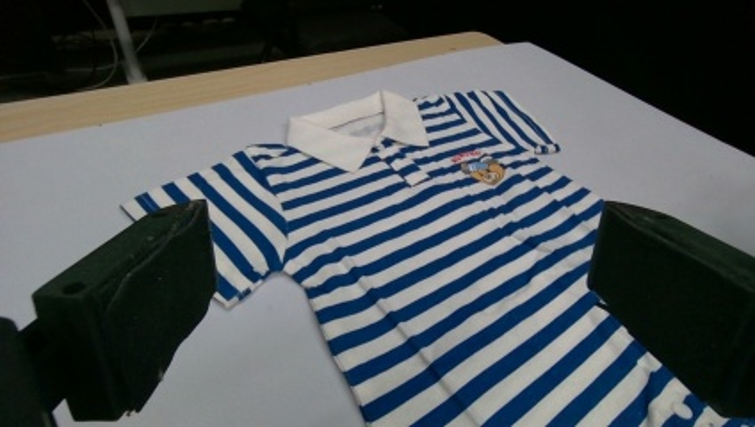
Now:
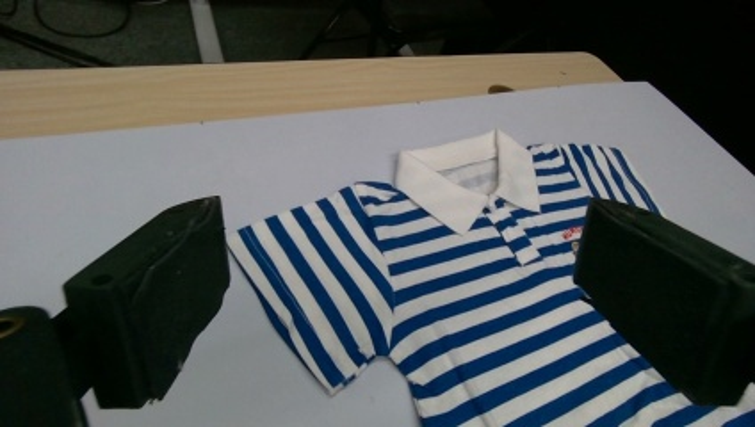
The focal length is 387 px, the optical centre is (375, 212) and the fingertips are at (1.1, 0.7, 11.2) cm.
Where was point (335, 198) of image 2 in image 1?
[229, 161]
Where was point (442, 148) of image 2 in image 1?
[330, 110]
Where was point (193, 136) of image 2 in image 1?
[92, 136]
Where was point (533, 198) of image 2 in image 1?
[420, 136]
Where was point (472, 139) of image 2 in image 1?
[359, 100]
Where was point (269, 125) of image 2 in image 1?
[165, 118]
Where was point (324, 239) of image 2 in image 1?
[219, 192]
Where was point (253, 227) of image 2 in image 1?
[150, 193]
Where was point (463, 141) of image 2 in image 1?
[350, 103]
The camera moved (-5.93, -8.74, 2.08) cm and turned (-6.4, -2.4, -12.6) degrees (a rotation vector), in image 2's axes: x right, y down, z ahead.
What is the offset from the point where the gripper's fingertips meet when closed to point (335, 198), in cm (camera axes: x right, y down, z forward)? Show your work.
Same point in image 1: (229, 161)
Lens distortion: small
Without the rotation = (229, 161) rotated by (6.4, 2.4, 12.6) degrees = (263, 88)
Disparity in y = 88 - 198 = -110 px
Pixels from centre = 88 - 212 = -124 px
Depth = (focal length · move down - pixels from centre · move ahead) / disparity = (387 · (-8.74) - (-124) · 2.08) / (-110) = (-3382.38 - (-257.92)) / (-110) = -3124.46 / (-110) = 28.4 cm
Right of the camera = (x - centre x) · depth / focal length = (335 - 375) · 28.4 / 387 = -2.9 cm
Down from the camera = (y - centre y) · depth / focal length = (198 - 212) · 28.4 / 387 = -1.0 cm
From the fingertips = (right, down, depth) - fingertips = (-2.9, -1.0, 28.4) - (1.1, 0.7, 11.2) = (-4.0, -1.7, 17.2) cm
Between the fingers? no
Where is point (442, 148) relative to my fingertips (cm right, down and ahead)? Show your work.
Same point in image 1: (330, 110)
Lens distortion: small
Without the rotation = (330, 110) rotated by (6.4, 2.4, 12.6) degrees = (374, 57)
Disparity in y = 57 - 148 = -91 px
Pixels from centre = 57 - 212 = -155 px
Depth = (focal length · move down - pixels from centre · move ahead) / disparity = (387 · (-8.74) - (-155) · 2.08) / (-91) = (-3382.38 - (-322.4)) / (-91) = -3059.98 / (-91) = 33.6 cm
Right of the camera = (x - centre x) · depth / focal length = (442 - 375) · 33.6 / 387 = 5.8 cm
Down from the camera = (y - centre y) · depth / focal length = (148 - 212) · 33.6 / 387 = -5.6 cm
From the fingertips = (right, down, depth) - fingertips = (5.8, -5.6, 33.6) - (1.1, 0.7, 11.2) = (4.7, -6.3, 22.4) cm
Between the fingers? no
